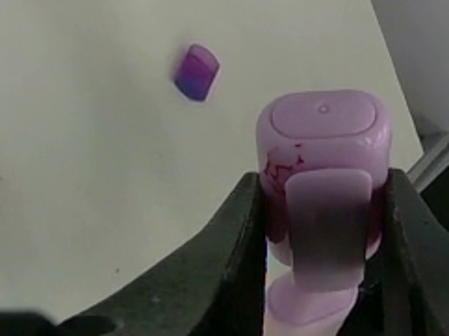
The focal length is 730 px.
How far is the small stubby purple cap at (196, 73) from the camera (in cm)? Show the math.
True span ~ 3.4 cm
Edge pixels: (186, 95), (208, 50)
Apparent span = sqrt((208 - 186)**2 + (95 - 50)**2) = 50 px
Depth = focal length * true span / apparent span = 730 * 3.4 / 50 = 49.6 cm
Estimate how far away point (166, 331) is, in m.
0.073
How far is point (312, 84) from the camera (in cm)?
62.3
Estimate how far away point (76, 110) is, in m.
0.410
